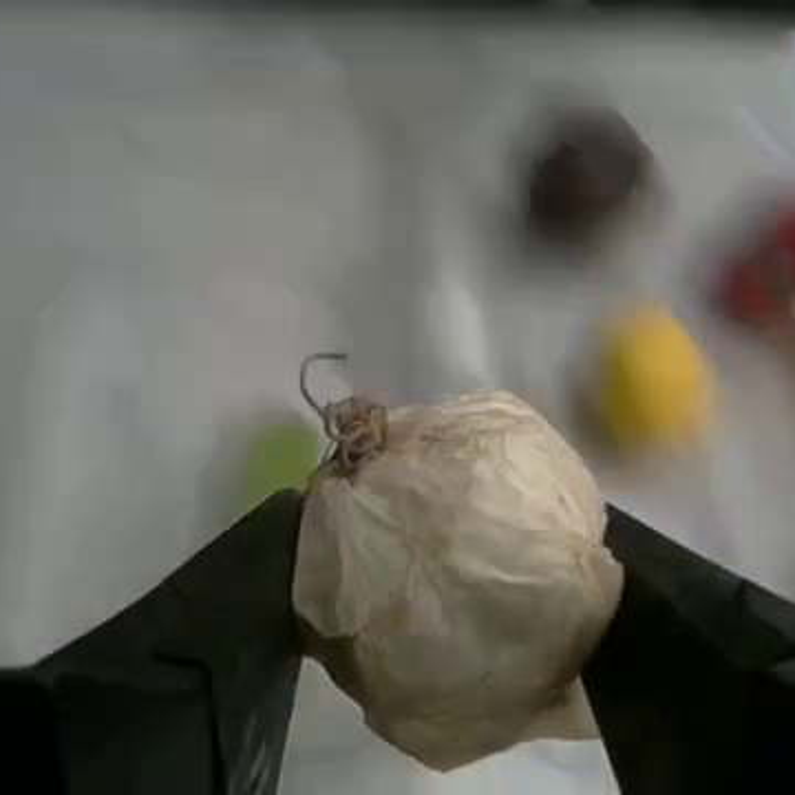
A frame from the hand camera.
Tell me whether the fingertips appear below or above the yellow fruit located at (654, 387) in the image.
The fingertips appear below the yellow fruit located at (654, 387) in the image.
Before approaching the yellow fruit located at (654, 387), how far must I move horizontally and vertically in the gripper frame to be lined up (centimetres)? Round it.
You'd move 12 cm right and 5 cm down.
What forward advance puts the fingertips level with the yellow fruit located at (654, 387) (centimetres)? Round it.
The yellow fruit located at (654, 387): 21 cm.
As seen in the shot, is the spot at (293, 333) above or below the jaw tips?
The spot at (293, 333) appears above the jaw tips in the shot.
